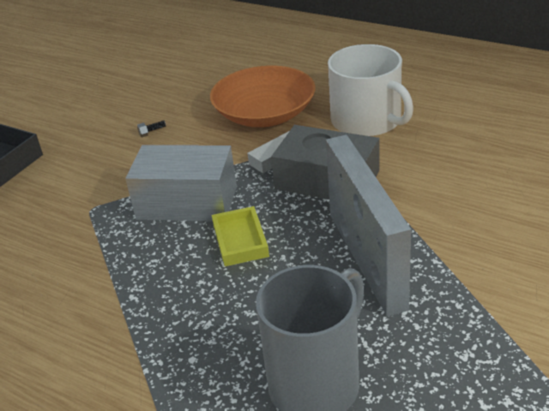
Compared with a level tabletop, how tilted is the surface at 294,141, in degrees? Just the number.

0

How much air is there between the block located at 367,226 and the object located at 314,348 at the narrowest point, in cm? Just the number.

2.8

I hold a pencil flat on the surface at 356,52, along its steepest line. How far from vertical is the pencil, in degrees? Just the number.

0

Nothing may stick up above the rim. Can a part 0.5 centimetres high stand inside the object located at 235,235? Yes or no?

Yes

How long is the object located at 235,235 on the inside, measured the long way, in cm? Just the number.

6.1

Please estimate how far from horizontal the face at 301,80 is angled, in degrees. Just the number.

58

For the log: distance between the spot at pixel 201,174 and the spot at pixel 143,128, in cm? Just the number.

20.6

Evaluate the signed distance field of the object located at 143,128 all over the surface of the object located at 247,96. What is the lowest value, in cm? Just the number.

6.7

